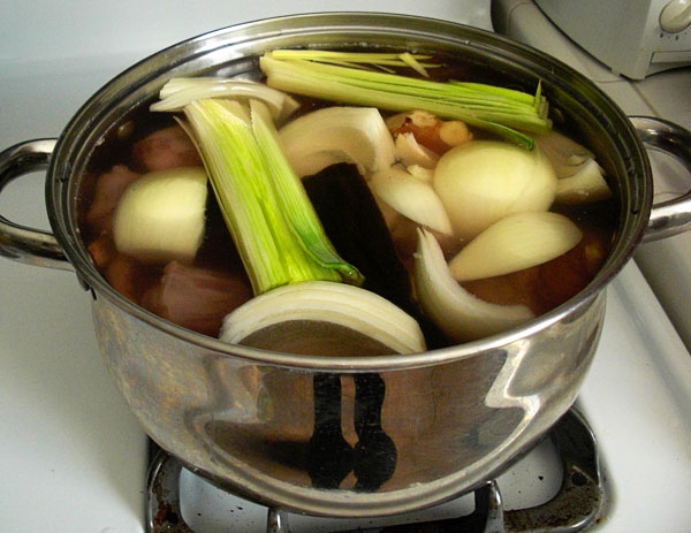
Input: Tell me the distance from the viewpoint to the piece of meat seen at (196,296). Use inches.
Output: about 19 in
